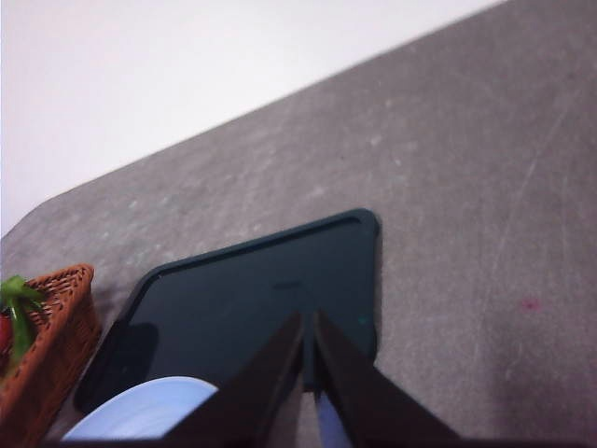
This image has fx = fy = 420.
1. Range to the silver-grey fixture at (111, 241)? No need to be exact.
No silver-grey fixture in view, so I can't say.
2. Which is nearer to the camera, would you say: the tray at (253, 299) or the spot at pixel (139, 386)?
The spot at pixel (139, 386) is nearer the lens.
